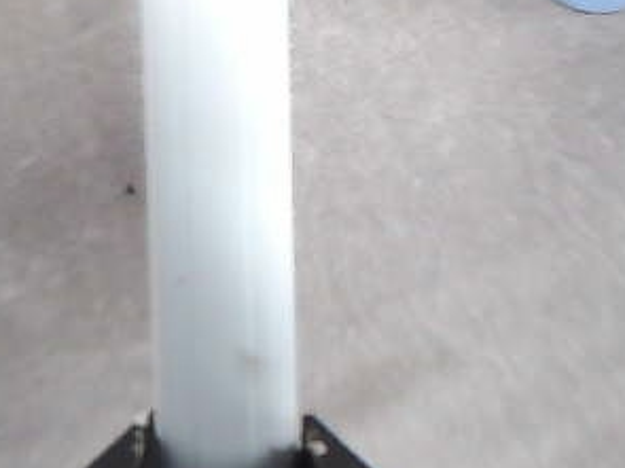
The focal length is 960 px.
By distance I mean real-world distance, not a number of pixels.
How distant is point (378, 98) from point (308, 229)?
Around 2.4 inches, point to point.
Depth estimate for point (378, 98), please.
Looks like 14.4 inches.
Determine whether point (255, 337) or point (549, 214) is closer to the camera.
The closer one is point (255, 337).
